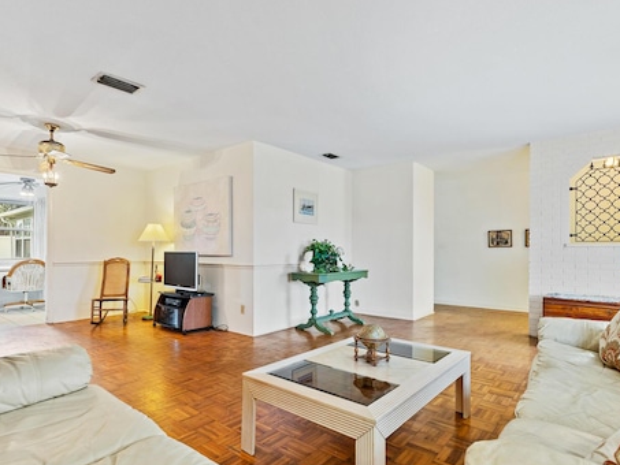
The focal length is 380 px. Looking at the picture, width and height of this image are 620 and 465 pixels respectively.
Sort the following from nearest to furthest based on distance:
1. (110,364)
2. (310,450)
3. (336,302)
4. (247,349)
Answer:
(310,450) → (110,364) → (247,349) → (336,302)

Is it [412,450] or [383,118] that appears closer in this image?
[412,450]

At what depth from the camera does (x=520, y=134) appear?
4302 millimetres

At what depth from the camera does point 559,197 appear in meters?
4.42

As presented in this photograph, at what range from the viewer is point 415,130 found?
4.12m

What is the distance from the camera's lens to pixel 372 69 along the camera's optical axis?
8.89ft

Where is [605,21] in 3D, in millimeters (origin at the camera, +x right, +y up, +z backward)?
(1624, 1165, -2256)

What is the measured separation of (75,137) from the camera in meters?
4.10

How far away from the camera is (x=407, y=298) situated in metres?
5.45

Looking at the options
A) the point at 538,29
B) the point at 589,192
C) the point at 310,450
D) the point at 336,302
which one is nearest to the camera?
the point at 310,450

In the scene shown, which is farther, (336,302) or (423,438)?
(336,302)

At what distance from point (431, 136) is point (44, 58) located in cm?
362

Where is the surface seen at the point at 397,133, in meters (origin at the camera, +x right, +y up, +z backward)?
(0.93, 1.07, -4.21)

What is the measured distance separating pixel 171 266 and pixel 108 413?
3803mm

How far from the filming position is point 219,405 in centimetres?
233

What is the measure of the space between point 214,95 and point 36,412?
2.54 m

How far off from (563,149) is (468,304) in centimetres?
314

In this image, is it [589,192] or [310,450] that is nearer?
[310,450]

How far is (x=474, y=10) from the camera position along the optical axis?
2103mm

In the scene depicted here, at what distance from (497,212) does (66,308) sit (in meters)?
6.75

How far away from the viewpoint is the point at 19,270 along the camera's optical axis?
551 centimetres

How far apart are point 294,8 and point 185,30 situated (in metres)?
0.66

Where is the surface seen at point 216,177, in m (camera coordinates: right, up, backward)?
(-1.21, 0.71, -4.79)
